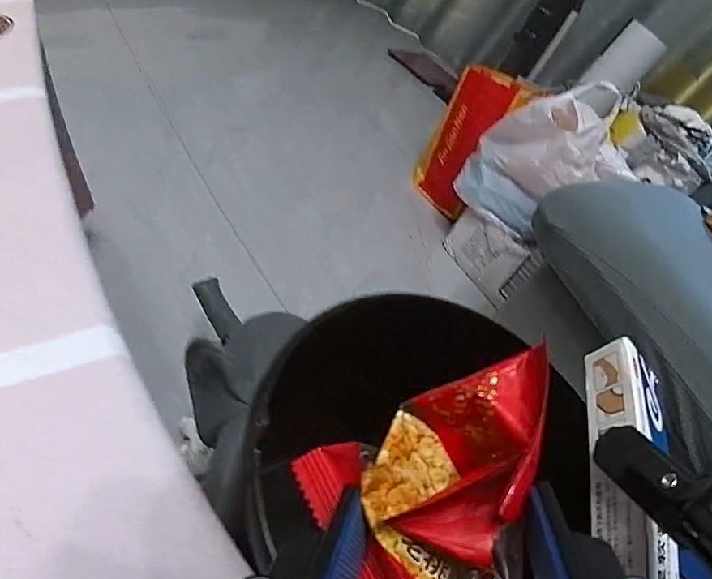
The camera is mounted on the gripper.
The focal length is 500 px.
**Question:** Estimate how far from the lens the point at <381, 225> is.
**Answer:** 42.2 inches

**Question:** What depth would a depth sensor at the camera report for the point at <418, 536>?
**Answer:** 4.1 inches

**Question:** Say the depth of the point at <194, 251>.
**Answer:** 31.9 inches

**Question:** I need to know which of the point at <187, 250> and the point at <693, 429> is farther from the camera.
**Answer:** the point at <187, 250>

